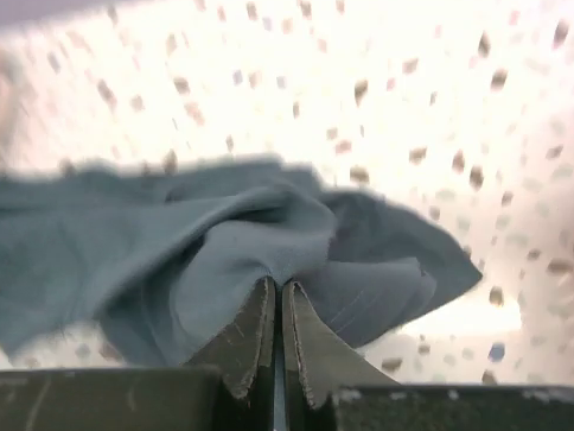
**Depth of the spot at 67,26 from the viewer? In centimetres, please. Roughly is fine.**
The spot at 67,26 sits about 66 centimetres away.

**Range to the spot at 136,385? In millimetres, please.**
33 millimetres.

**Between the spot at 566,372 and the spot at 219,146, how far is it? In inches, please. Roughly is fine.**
Somewhere around 16 inches.

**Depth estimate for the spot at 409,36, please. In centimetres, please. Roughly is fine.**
Roughly 53 centimetres.

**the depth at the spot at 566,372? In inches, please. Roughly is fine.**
The camera is 15 inches from the spot at 566,372.

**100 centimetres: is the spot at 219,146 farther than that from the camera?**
no

